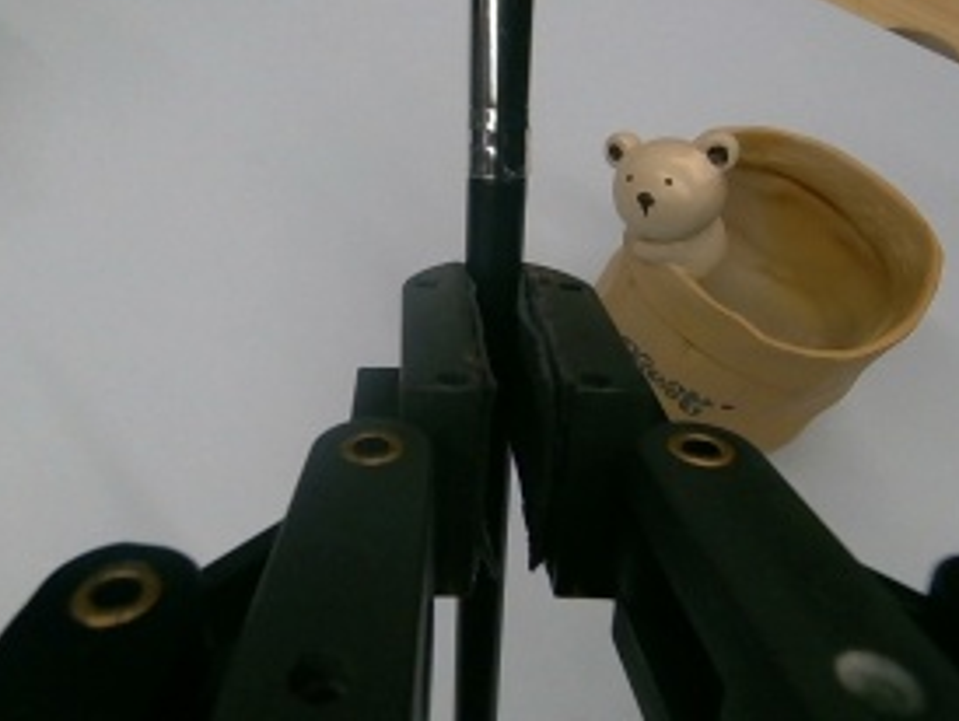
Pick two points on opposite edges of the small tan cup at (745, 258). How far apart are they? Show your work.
True span ≈ 8.3 cm
Edge pixels: (634, 135), (854, 379)
Apparent span = √((854 − 634)² + (379 − 135)²) = 329 px
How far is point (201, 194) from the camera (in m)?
0.320
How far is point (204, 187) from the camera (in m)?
0.322
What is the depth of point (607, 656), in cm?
22.3
